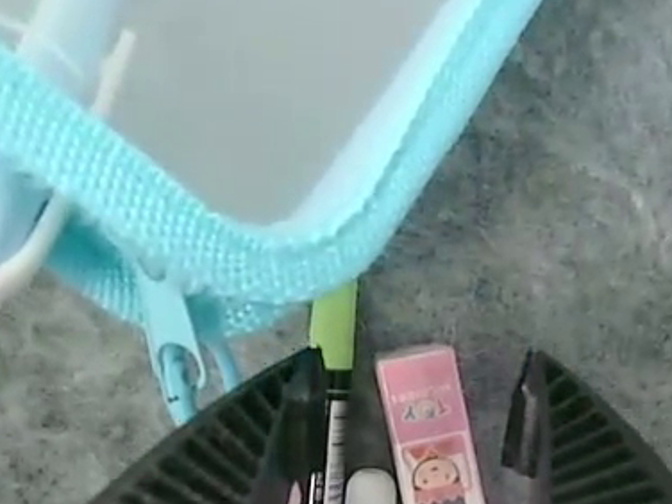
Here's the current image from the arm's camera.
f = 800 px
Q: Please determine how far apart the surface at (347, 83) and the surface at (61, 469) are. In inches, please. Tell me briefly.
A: Around 4.1 inches.
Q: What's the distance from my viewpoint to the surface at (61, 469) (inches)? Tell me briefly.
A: About 7.0 inches from the camera.
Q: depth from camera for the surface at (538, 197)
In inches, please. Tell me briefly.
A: Estimated at 7.2 inches.
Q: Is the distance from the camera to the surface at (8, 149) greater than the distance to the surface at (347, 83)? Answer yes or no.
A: No.
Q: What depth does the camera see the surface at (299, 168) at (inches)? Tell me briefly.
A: Approximately 7.2 inches.
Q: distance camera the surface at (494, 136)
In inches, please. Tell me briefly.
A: About 7.2 inches.
